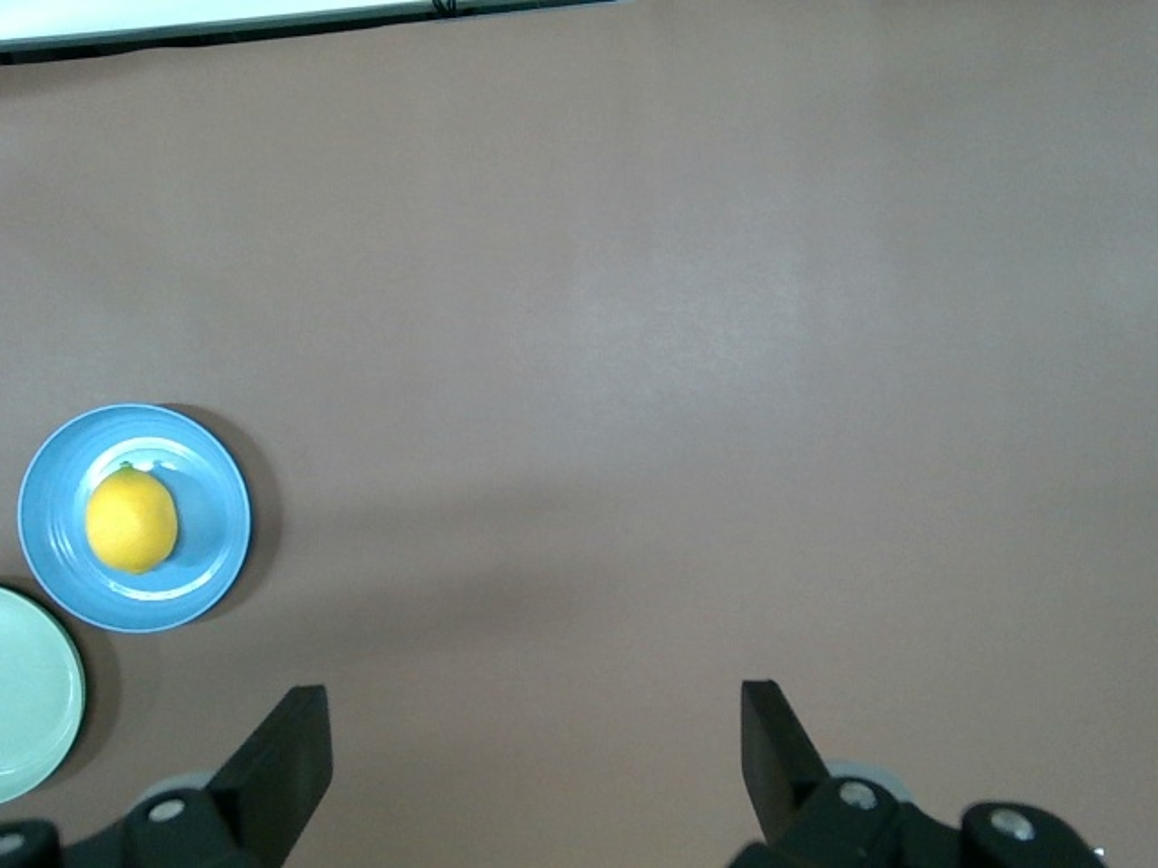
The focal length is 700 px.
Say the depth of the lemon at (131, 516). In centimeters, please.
55.6
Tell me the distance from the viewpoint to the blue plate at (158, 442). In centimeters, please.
60.5
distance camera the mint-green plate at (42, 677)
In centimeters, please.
60.7
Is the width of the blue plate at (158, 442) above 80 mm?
yep
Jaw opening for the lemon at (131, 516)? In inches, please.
3.0
